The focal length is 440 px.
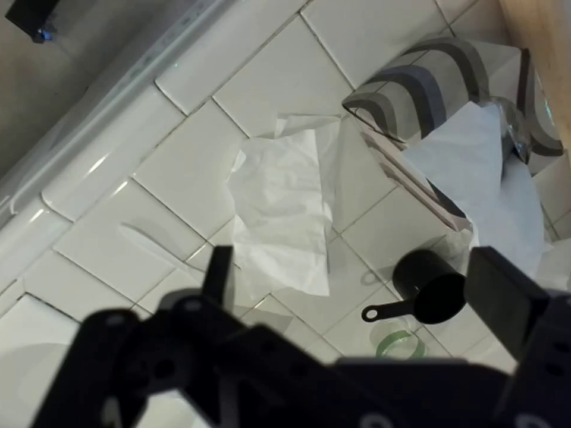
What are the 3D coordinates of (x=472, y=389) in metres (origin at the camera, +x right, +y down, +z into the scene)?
(0.038, 0.036, 0.090)

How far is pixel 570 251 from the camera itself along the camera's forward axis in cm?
58.8

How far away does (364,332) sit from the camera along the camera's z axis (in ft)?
2.009

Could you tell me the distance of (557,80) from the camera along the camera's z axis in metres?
0.431

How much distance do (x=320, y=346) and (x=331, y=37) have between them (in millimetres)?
397

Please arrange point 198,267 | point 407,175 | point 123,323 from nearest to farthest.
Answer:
point 123,323, point 407,175, point 198,267

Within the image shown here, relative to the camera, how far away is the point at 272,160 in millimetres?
450

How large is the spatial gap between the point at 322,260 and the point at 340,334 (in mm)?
161

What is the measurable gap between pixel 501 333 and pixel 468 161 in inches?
6.87

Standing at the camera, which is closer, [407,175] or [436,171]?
[436,171]

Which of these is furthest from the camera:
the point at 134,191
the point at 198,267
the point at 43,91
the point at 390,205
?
the point at 43,91

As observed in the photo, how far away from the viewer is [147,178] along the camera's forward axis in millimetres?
431

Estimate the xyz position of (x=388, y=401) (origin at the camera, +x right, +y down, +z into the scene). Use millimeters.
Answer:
(20, 36, 85)

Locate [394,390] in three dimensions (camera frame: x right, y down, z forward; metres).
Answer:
(0.022, 0.036, 0.089)

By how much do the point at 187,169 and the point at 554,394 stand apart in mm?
395

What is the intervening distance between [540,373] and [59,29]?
135.6 centimetres

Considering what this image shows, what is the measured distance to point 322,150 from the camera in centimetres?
45.1

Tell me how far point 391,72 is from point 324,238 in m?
0.186

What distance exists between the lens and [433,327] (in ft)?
2.081

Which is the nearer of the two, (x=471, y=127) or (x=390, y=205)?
(x=471, y=127)

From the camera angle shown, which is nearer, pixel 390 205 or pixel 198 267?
pixel 198 267

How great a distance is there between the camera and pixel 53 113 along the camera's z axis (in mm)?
1232

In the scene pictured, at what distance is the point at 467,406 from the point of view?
85 mm
